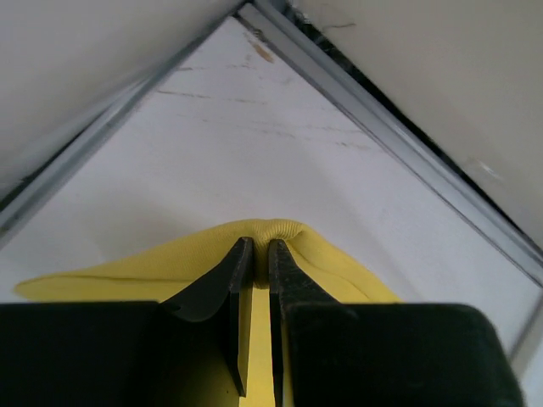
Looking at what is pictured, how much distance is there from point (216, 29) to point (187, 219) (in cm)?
22.4

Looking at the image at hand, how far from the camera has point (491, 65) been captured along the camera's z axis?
11.60 inches

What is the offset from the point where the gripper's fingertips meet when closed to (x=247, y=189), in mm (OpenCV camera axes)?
(-23, -37, 218)

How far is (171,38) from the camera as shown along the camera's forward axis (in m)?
0.355

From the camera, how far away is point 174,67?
1.209 feet

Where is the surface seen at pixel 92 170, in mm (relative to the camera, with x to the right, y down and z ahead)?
(-185, -38, 336)

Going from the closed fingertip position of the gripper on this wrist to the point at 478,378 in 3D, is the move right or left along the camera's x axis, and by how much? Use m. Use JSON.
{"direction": "right", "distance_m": 0.024}

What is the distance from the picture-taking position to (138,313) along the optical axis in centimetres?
3.5

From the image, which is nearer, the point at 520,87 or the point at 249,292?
the point at 249,292

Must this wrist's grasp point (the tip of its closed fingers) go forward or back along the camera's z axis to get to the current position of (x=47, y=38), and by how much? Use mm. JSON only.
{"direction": "forward", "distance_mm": 82}

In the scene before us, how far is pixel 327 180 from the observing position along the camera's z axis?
39.0 centimetres

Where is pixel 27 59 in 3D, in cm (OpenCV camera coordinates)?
(-17.4, -10.5, 23.2)

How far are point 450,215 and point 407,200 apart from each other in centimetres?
6.3

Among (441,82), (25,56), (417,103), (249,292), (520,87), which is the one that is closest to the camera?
(249,292)

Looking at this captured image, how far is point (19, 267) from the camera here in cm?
31.2

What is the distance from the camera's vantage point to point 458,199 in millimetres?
429

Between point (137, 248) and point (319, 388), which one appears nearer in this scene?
point (319, 388)

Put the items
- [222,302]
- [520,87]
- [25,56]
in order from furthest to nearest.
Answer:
[520,87] > [25,56] > [222,302]

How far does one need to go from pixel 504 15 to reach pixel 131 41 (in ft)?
1.041

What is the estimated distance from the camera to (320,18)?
1.247 ft

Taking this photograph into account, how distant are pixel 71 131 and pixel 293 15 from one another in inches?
11.33

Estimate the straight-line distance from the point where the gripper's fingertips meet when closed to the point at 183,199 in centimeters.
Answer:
22.2

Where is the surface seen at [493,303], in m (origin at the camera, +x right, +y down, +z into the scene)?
(0.282, 0.123, 0.422)

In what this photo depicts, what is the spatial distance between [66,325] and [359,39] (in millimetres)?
409

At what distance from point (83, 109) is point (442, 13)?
35.0 centimetres

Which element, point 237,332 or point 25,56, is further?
point 25,56

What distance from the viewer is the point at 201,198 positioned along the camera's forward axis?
356mm
